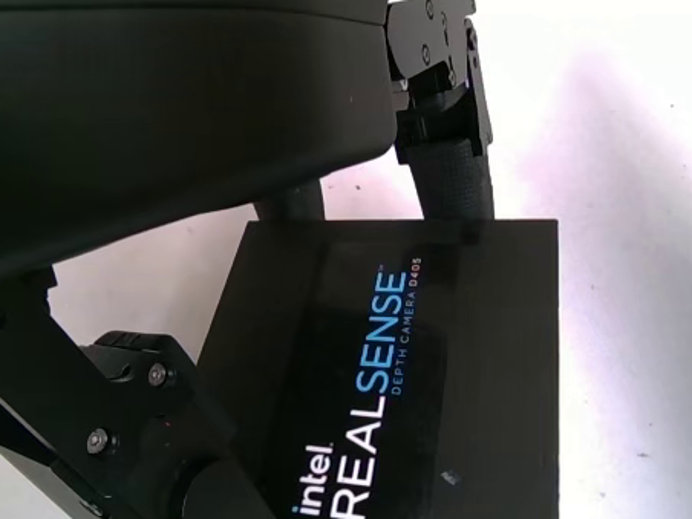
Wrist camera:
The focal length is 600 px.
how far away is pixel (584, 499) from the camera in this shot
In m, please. It's 0.214 m away.
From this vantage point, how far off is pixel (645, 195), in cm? Its depth is about 29.0 cm.
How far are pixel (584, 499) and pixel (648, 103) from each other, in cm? I get 21.6 cm.
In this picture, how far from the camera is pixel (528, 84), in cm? Pixel (528, 84) sits about 33.4 cm away.
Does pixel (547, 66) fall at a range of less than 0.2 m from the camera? No.
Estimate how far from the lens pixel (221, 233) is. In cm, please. That's 28.4 cm.
